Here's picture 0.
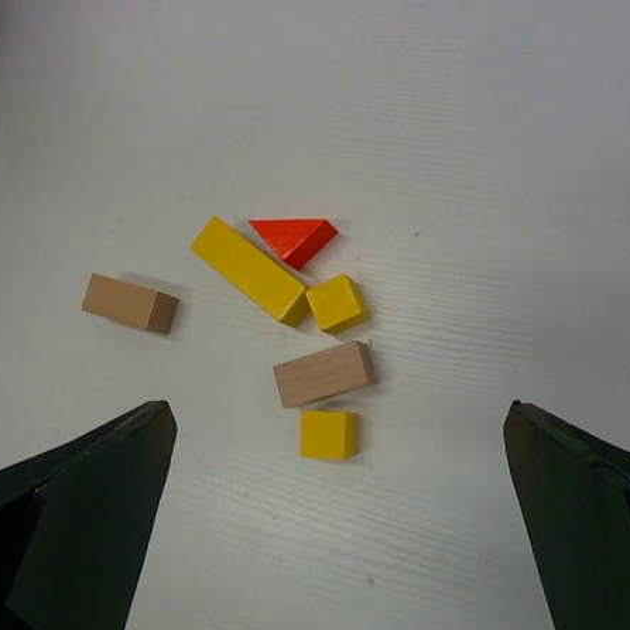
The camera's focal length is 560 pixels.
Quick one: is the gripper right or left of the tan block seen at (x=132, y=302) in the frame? right
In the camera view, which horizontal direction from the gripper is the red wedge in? left
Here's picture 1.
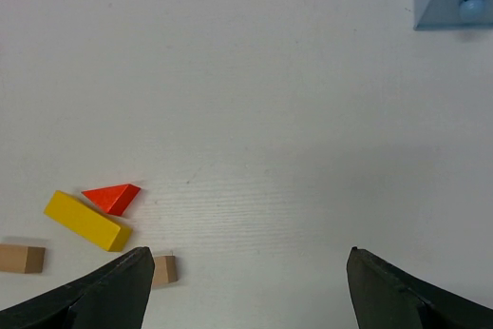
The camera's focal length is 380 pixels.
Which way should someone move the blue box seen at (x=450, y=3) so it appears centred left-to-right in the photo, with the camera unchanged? left
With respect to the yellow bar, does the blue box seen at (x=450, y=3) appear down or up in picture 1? up
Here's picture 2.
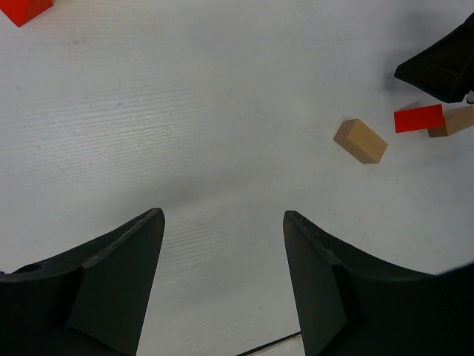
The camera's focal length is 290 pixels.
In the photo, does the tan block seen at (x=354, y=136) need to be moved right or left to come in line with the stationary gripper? left
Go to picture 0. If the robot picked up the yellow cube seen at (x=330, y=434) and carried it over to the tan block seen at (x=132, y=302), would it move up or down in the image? up
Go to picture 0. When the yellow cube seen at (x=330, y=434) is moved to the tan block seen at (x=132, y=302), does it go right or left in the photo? left
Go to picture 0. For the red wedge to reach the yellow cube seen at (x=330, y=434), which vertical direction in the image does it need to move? down
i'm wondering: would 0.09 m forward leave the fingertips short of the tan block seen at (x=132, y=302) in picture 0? yes
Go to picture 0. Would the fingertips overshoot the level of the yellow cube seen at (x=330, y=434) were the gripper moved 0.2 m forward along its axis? yes
